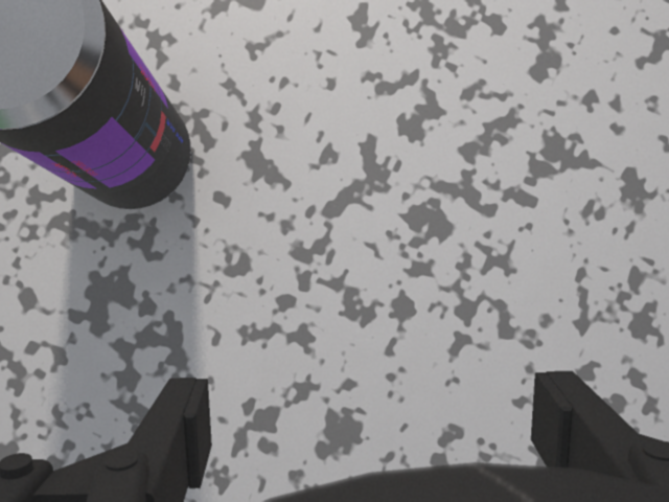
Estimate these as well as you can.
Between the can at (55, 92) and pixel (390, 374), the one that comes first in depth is the can at (55, 92).
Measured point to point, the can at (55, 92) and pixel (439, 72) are 190 mm apart.
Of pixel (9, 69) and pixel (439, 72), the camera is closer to pixel (9, 69).
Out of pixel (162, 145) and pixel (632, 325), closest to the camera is pixel (162, 145).
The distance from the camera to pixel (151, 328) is 313 mm.
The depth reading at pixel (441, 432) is 309 mm.
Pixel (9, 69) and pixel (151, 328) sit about 150 mm from each other.
